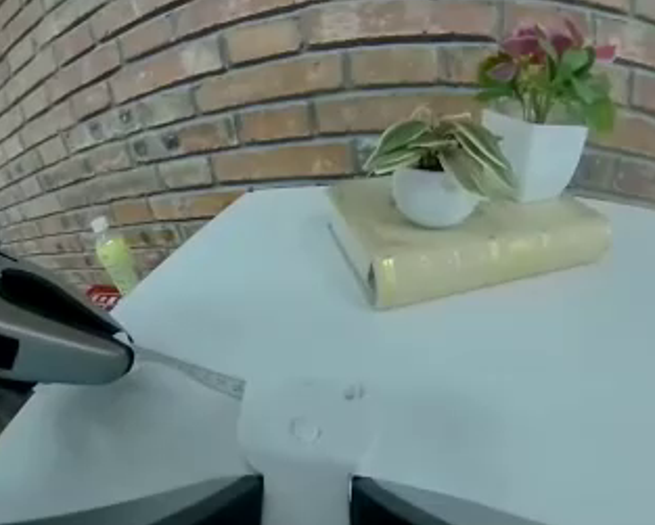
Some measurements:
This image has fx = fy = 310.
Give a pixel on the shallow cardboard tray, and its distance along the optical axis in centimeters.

shallow cardboard tray not visible

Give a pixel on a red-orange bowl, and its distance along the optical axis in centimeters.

can't see any red-orange bowl

